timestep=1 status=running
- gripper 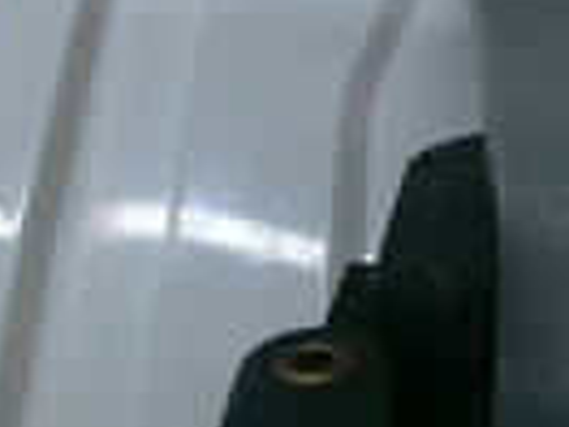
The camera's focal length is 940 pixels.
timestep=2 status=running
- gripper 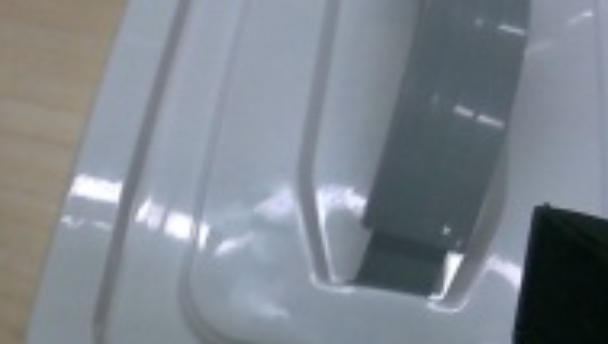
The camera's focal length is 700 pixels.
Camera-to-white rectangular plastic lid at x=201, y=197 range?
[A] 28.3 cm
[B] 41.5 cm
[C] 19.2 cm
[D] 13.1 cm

C

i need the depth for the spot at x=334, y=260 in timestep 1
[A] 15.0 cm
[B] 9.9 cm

A

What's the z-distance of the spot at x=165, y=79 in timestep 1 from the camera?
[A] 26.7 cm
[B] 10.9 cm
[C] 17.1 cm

C

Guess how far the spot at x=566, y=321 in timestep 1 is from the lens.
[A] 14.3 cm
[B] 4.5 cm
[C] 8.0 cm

C

